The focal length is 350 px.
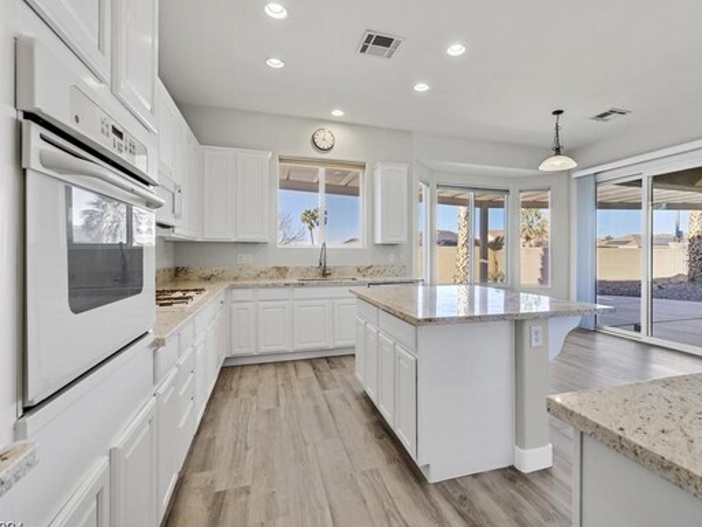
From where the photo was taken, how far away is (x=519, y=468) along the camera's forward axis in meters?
1.96

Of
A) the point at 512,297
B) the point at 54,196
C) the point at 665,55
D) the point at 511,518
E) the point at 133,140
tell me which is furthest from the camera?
the point at 665,55

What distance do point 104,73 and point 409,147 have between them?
4330 millimetres

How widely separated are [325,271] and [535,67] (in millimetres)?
3210

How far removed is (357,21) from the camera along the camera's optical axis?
8.38ft

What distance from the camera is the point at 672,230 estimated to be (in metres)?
4.26

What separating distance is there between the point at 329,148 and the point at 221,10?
2186 millimetres

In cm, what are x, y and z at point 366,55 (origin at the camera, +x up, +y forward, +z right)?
(181, 301, 15)

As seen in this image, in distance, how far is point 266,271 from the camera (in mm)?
4550

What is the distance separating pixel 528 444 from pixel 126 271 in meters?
2.13

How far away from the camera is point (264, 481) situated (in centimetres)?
202

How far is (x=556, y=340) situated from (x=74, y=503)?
2181 mm

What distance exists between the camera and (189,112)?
169 inches

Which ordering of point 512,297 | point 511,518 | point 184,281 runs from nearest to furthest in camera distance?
1. point 511,518
2. point 512,297
3. point 184,281

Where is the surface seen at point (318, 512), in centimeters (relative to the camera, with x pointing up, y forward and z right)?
(-119, 175, -14)

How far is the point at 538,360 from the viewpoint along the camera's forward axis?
6.38 ft

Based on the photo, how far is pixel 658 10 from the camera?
223 cm

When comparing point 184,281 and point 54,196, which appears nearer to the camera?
point 54,196

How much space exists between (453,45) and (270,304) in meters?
3.07

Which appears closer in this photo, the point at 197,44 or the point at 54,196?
the point at 54,196

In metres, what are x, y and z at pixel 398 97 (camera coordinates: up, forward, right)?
(1.83, 3.81, 0.55)

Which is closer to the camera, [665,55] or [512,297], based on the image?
[512,297]

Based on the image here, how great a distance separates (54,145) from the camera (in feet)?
2.53
